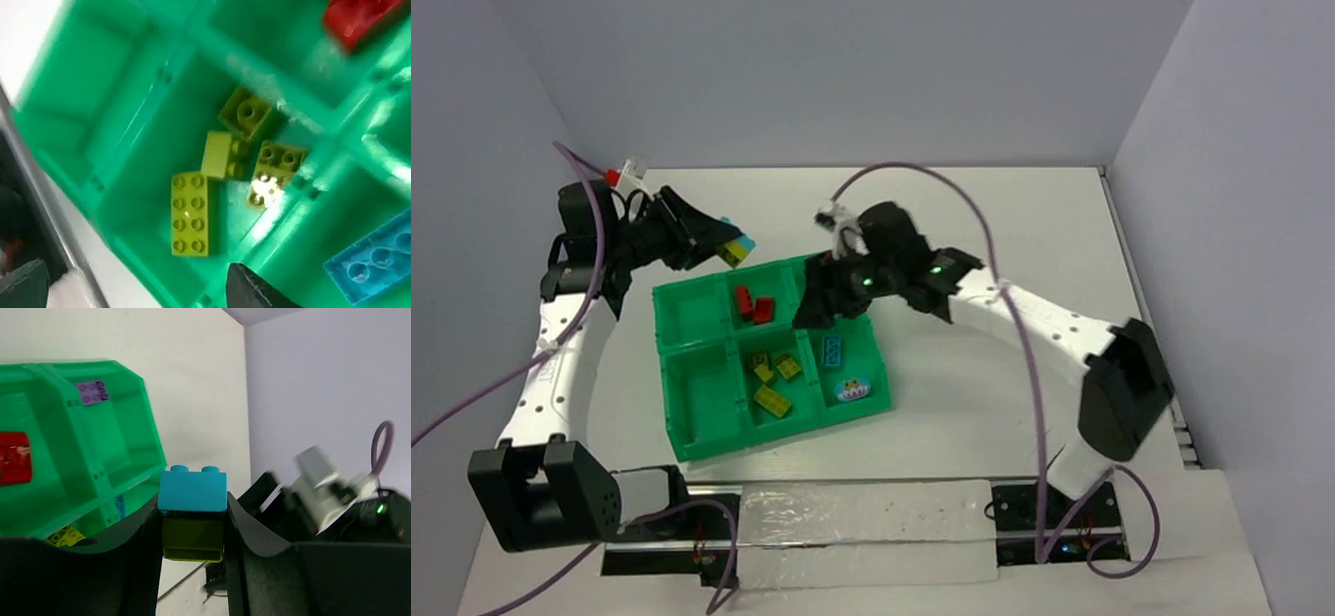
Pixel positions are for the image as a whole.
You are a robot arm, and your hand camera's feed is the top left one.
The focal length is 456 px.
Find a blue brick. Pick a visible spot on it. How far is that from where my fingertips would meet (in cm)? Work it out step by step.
Where the fingertips would meet: at (135, 272), depth ≈ 14.9 cm
Blue brick: at (386, 256), depth ≈ 26.7 cm
Ahead = object depth − fingertip depth = 26.7 − 14.9 = 11.8 cm
Right of the fingertips ≈ 14.4 cm
Down from the fingertips ≈ 0.6 cm
Straight-line distance = √(ahead² + right² + down²) = √(11.8² + 14.4² + 0.6²) = 18.6 cm
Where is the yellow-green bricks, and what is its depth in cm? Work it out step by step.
Pixel: (189, 214)
Opposite edges: (191, 173), (191, 256)
Apparent size = 256 − 173 = 83 px
Real size ≈ 6.3 cm
Distance = focal length × real size ÷ apparent size = 456 × 6.3 ÷ 83 = 34.6 cm
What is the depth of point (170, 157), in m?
0.34
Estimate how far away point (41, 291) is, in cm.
14.2
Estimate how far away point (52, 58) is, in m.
0.37
